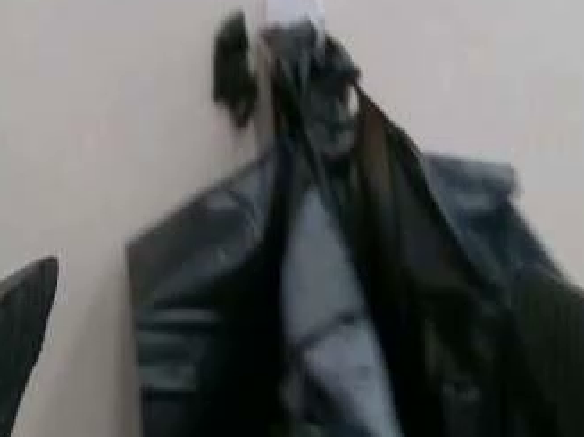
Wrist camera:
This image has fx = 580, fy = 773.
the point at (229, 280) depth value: 360 mm
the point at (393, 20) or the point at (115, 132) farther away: the point at (393, 20)
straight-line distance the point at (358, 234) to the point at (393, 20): 170 mm
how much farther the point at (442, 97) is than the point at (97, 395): 187 mm
